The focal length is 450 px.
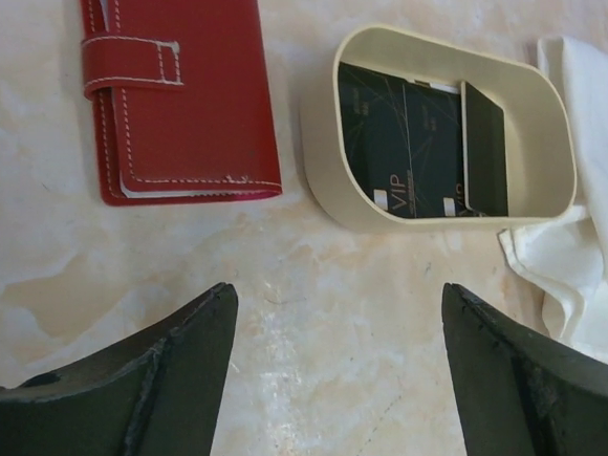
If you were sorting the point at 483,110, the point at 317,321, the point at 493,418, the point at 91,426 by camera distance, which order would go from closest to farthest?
1. the point at 91,426
2. the point at 493,418
3. the point at 317,321
4. the point at 483,110

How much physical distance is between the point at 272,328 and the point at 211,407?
0.308ft

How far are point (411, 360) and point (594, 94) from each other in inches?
10.23

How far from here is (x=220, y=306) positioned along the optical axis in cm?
13.5

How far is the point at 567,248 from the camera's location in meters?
0.316

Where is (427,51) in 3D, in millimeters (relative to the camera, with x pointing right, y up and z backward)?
(69, 99, -251)

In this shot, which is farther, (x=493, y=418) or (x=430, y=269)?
(x=430, y=269)

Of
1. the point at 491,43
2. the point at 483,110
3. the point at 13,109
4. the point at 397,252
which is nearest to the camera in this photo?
the point at 13,109

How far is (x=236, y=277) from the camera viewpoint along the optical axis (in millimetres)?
215

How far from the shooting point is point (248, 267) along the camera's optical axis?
0.717 feet

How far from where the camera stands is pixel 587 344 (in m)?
0.307

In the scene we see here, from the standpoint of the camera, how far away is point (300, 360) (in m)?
0.223

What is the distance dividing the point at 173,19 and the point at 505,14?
0.279 metres

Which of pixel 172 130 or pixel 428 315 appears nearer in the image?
pixel 172 130

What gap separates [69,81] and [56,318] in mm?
97

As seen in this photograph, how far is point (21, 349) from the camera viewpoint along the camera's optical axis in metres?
0.173

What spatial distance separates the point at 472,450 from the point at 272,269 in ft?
0.427

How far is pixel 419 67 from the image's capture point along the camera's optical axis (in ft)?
0.879

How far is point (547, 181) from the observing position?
0.988 feet

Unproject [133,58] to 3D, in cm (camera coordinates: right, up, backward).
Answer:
(-6.6, 6.6, -18.2)

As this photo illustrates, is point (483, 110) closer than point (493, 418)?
No

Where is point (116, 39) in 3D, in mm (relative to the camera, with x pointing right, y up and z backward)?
(-72, 73, -181)

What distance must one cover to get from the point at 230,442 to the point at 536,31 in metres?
0.384
